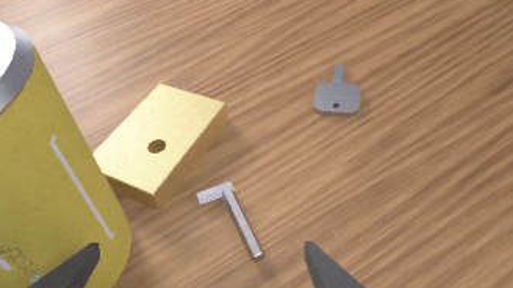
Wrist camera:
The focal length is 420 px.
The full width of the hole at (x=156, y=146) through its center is 1.1 cm.
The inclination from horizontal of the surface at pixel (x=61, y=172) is 90°.
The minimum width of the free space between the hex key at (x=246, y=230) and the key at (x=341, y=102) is 7.1 cm.
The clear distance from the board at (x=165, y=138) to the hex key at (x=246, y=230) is 1.3 cm.
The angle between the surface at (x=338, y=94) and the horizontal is 0°.
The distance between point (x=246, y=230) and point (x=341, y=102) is 10.3 cm.
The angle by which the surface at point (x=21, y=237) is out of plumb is 0°.
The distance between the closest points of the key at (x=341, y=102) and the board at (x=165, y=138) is 5.1 cm.
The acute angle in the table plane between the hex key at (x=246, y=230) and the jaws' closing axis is 70°.
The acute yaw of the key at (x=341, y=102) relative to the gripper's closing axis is 77°.
